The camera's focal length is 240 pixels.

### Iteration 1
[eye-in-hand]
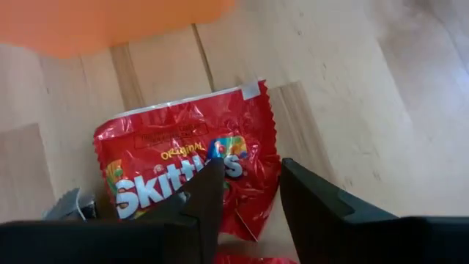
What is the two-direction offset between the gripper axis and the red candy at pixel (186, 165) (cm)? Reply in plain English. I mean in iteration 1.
2.8 cm to the left and 1.2 cm up to line up with the red candy at pixel (186, 165).


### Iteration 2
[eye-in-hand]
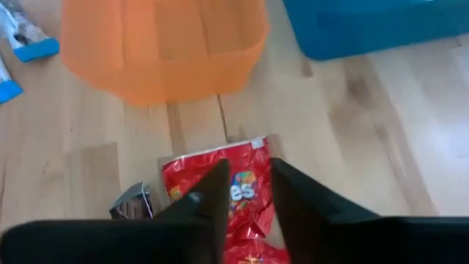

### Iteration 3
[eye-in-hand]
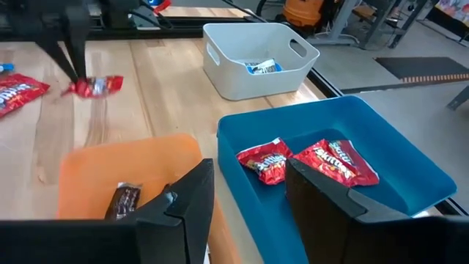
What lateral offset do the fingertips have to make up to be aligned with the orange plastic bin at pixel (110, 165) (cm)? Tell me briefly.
Roughly 14.2 cm to the left.

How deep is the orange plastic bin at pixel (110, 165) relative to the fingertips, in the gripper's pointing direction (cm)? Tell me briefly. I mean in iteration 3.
Roughly 12.7 cm.


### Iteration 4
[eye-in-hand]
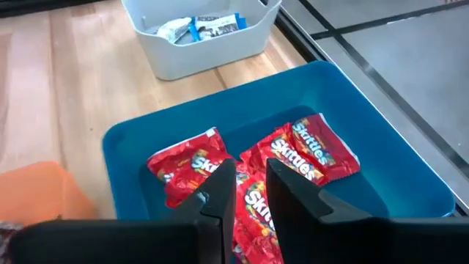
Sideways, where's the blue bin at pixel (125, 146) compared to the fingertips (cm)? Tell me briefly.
Best guess: 11.6 cm to the left.

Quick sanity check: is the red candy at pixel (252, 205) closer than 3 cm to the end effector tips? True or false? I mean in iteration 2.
false

